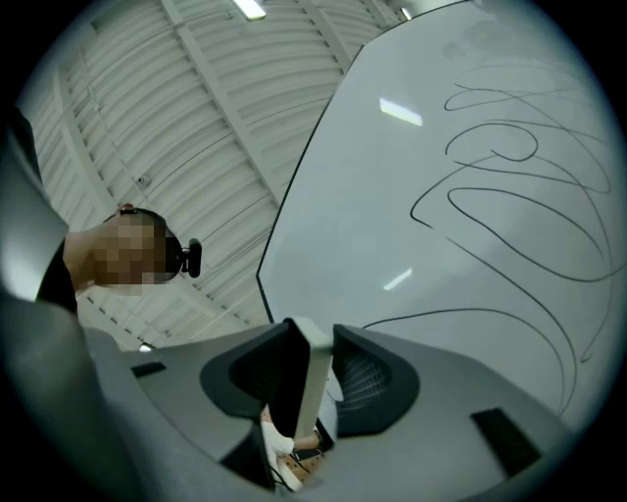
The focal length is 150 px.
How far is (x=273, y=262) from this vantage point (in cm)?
42.9

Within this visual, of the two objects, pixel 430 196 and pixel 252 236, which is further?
pixel 252 236

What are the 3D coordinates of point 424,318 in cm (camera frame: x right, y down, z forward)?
(10.5, 6.3, 11.0)

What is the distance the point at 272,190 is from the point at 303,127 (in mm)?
860

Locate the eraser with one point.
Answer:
(306, 393)

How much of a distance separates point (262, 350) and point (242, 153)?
1.738 m

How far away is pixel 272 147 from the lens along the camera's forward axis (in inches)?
54.37

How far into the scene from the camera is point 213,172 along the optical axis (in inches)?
48.27

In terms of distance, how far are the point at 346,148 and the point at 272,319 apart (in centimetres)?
43.2

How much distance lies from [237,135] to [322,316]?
1.583 meters

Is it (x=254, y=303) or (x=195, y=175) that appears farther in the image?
(x=254, y=303)

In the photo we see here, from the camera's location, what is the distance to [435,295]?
108 mm

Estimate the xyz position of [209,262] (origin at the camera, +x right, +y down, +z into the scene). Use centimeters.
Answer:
(-120.9, 15.0, 154.6)

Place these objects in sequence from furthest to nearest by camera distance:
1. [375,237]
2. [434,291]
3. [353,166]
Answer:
[353,166]
[375,237]
[434,291]

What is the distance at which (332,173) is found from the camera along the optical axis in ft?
0.930

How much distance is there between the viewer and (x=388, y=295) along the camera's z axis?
0.145 metres

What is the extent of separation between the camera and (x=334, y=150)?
11.72 inches

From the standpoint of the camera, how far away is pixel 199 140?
1034 mm
